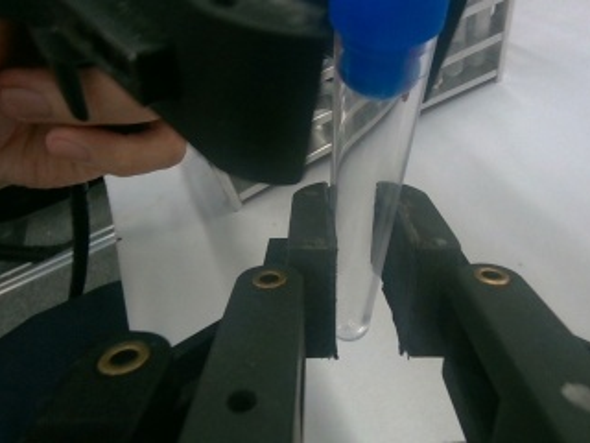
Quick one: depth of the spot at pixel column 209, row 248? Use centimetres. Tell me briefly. Around 27.4 centimetres.
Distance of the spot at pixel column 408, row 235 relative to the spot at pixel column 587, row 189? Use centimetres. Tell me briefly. Straight line: 21.7 centimetres.
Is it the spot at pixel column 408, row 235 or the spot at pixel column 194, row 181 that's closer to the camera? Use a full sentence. The spot at pixel column 408, row 235 is closer to the camera.
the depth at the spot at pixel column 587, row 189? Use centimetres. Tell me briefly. About 23.0 centimetres.
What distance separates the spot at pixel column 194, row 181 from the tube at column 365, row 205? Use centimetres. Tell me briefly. Roughly 26.7 centimetres.
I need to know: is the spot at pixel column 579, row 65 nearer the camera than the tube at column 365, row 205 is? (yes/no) no
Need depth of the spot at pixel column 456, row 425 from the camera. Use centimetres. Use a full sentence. The camera is 17.0 centimetres from the spot at pixel column 456, row 425.
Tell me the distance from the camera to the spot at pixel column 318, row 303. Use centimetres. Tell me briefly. Its depth is about 7.9 centimetres.
